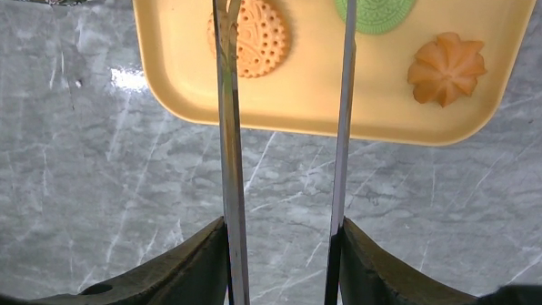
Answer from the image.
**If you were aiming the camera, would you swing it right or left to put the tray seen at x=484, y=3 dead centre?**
Right.

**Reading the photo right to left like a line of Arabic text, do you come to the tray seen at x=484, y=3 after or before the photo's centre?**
Before.

